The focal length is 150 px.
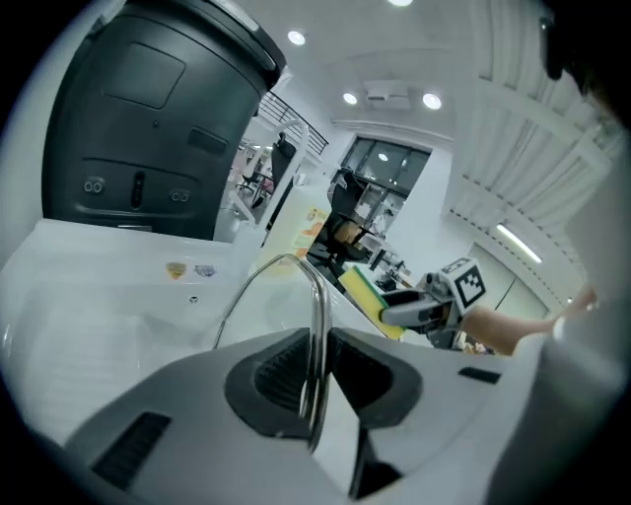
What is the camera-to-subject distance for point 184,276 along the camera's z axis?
0.699 ft

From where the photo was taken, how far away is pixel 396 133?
145.72 inches

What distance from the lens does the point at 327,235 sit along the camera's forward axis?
4.909ft

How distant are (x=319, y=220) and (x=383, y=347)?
0.995 feet

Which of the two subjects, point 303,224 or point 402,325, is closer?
point 402,325

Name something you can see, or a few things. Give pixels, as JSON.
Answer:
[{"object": "dark grey bin", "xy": [148, 118]}]

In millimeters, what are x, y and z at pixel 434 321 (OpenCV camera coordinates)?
(187, 111, 191)

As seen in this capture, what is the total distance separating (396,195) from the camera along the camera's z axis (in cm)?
401.3

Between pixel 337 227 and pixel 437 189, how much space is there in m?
3.553

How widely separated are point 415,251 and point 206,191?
4051mm

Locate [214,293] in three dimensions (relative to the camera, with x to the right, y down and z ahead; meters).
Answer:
(-0.200, 0.079, 0.248)

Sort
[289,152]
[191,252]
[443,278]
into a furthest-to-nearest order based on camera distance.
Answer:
[289,152] > [191,252] > [443,278]

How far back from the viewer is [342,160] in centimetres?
508.6

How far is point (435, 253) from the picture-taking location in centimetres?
305.8

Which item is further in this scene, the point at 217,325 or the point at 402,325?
the point at 217,325

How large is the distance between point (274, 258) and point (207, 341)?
0.240m

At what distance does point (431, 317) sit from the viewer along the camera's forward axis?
0.612 feet

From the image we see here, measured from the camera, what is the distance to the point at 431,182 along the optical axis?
312.8 cm
